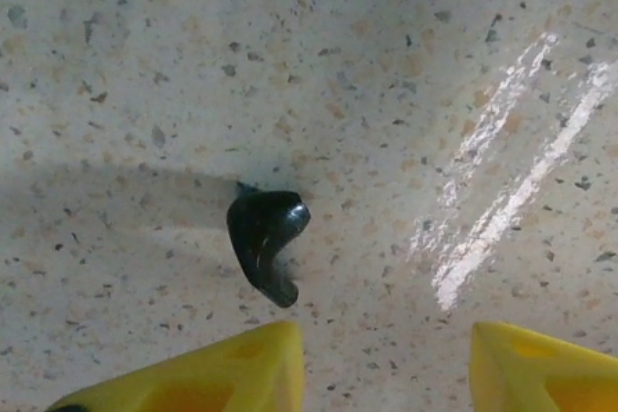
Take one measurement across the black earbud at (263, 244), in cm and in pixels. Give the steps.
Actual size ~ 2.1 cm
Opposite edges: (257, 288), (272, 191)
Apparent size = sqrt((272 - 257)**2 + (288 - 191)**2) = 98 px
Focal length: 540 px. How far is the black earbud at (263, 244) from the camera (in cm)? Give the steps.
Distance from the camera = focal length * actual size / apparent size = 540 * 2.1 / 98 = 11.6 cm
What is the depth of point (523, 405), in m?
0.063
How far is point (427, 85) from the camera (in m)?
0.103
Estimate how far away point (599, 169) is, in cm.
11.4
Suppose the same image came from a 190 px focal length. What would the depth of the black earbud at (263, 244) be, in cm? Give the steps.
Distance from the camera = focal length * actual size / apparent size = 190 * 2.1 / 98 = 4.1 cm
